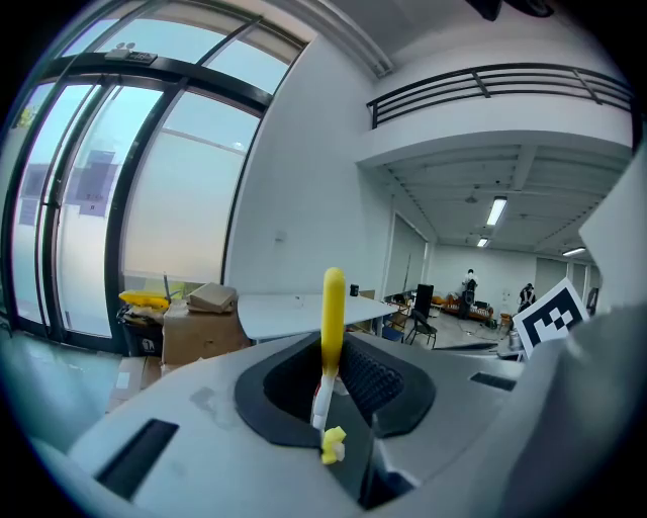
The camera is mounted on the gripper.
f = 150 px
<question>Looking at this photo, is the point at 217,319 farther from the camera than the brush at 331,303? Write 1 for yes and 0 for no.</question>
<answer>1</answer>
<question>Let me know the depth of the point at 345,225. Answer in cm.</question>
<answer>166.8 cm</answer>
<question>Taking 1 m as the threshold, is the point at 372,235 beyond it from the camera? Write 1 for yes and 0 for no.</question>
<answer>1</answer>
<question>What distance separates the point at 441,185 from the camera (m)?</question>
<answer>1.975 m</answer>
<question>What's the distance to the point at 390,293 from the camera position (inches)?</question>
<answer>121.8 in</answer>
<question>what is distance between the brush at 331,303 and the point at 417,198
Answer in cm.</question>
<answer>341.5 cm</answer>
